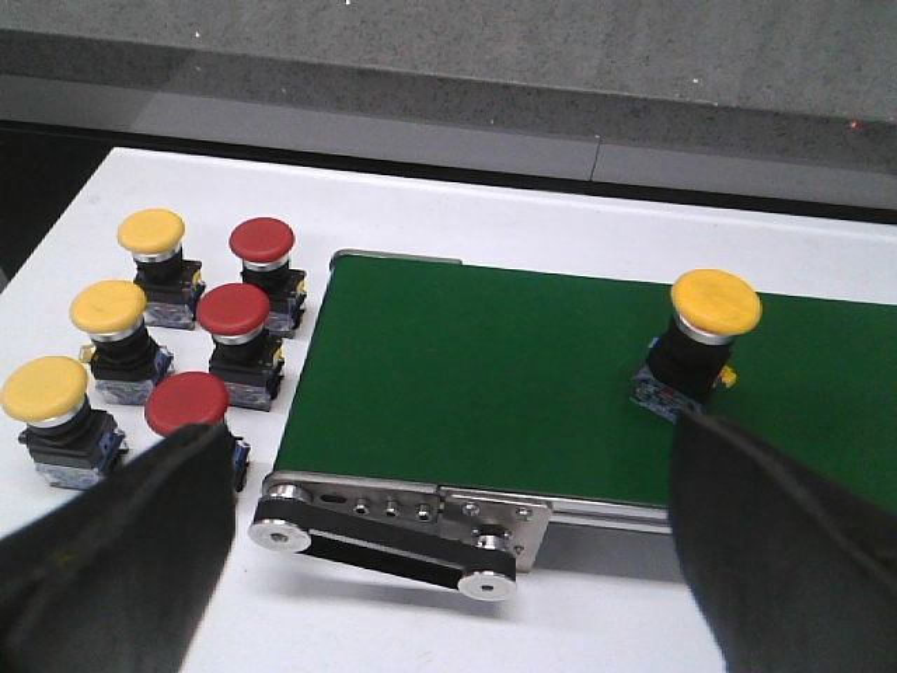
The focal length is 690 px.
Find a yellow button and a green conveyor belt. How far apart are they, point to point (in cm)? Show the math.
Yellow button: pixel (711, 297), depth ≈ 31.5 cm
Green conveyor belt: pixel (456, 375), depth ≈ 35.7 cm
Offset across the image ≈ 12.2 cm
Depth offset = 35.7 - 31.5 = 4.2 cm
Total distance = √(offset across the image² + depth offset²) = √(12.2² + 4.2²) = 12.9 cm
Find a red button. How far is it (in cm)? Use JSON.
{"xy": [185, 398], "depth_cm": 33.0}
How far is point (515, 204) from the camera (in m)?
0.572
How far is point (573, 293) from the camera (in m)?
0.404
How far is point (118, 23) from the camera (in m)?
0.546
